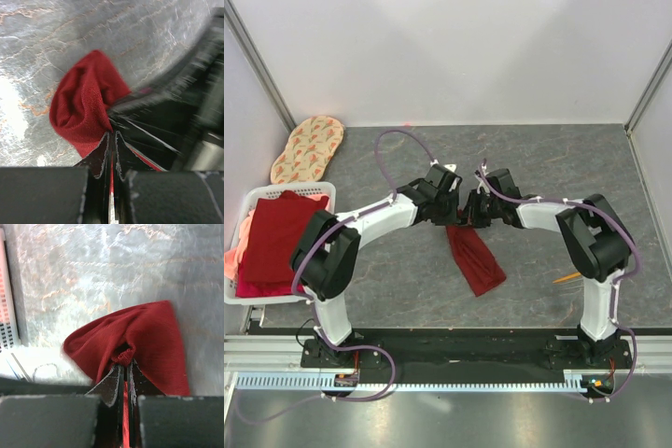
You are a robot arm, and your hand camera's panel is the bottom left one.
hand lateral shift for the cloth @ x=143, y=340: right 1.2 cm
